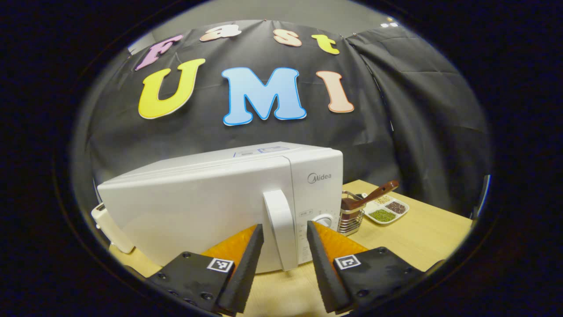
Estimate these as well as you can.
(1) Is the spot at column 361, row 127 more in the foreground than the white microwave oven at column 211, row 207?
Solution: nope
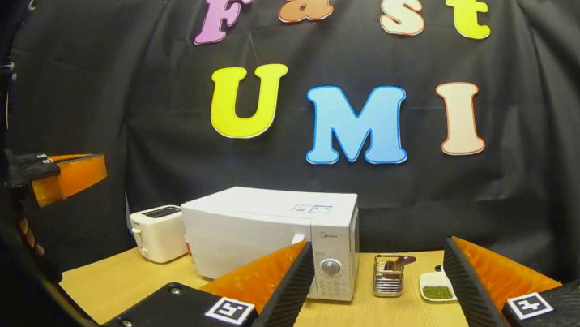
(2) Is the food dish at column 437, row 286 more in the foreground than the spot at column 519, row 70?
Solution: yep
